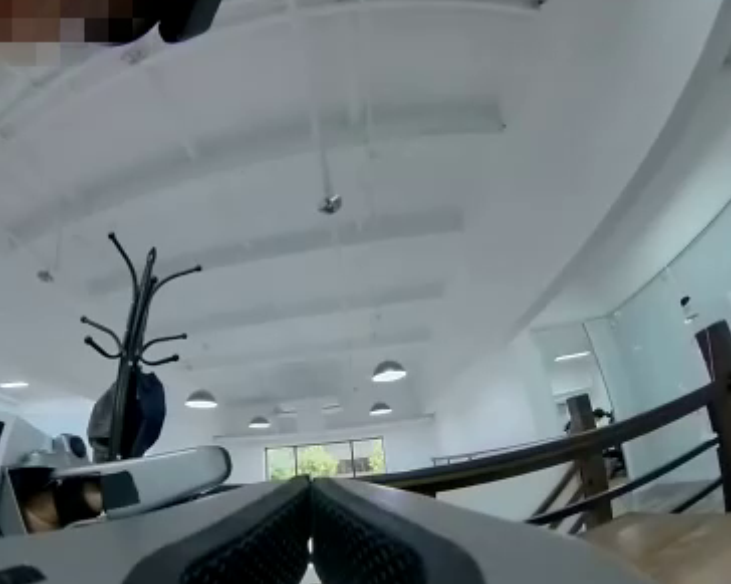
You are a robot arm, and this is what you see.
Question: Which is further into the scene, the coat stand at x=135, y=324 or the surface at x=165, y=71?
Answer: The surface at x=165, y=71.

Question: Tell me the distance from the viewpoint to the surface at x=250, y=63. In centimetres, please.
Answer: Approximately 233.2 centimetres.

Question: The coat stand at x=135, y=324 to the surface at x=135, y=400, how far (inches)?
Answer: Approximately 10.5 inches.

